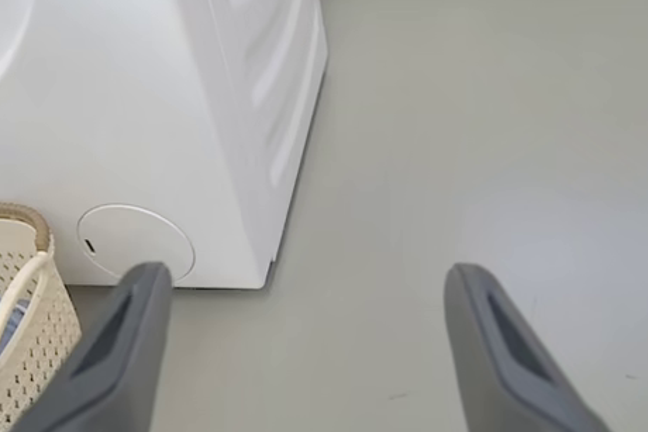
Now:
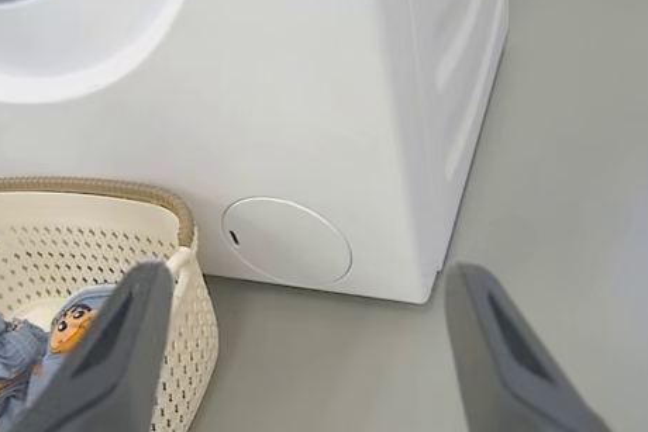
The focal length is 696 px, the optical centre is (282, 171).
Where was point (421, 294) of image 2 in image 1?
[257, 280]
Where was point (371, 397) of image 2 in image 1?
[215, 373]
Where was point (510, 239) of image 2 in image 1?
[330, 231]
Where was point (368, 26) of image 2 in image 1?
[178, 52]
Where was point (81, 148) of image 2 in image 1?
out of view
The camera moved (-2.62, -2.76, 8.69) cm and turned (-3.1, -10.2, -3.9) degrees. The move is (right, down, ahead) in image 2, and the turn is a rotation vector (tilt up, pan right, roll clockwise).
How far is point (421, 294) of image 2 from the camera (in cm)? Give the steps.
Same point in image 1: (257, 280)
Lens distortion: small
With the camera's turn undone = (257, 280) rotated by (3.1, 10.2, 3.9) degrees = (375, 245)
Disparity in y = 245 - 294 = -49 px
Pixels from centre = 245 - 171 = 74 px
Depth = (focal length * move down - pixels from centre * move ahead) / disparity = (696 * (-2.76) - 74 * 8.69) / (-49) = (-1920.96 - 643.06) / (-49) = -2564.02 / (-49) = 52.3 cm
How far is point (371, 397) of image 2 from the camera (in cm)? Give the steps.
Same point in image 1: (215, 373)
Lens distortion: small
With the camera's turn undone = (215, 373) rotated by (3.1, 10.2, 3.9) degrees = (327, 331)
Disparity in y = 331 - 397 = -66 px
Pixels from centre = 331 - 171 = 160 px
Depth = (focal length * move down - pixels from centre * move ahead) / disparity = (696 * (-2.76) - 160 * 8.69) / (-66) = (-1920.96 - 1390.4) / (-66) = -3311.36 / (-66) = 50.2 cm
